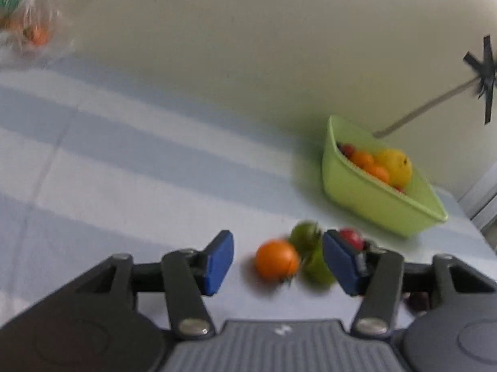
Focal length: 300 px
Which side should I shove the lime-green plastic tub seen at (409, 213) from, left or right, so it slides out of the frame across the closer side edge? left
Does the yellow fruit seen at (397, 164) fail to be farther from the lens than the green tomato seen at (306, 235)? no
Name the side of the yellow fruit seen at (397, 164) where the green tomato seen at (306, 235) is, right or left. left
Which of the yellow fruit seen at (397, 164) or the green tomato seen at (306, 235) leaves more empty space between itself and the top of the image? the green tomato
Suppose a pointer is wrongly resting on the yellow fruit seen at (397, 164) instead of the orange tomato seen at (276, 256). To fix it, should it slide left or right in the picture? left
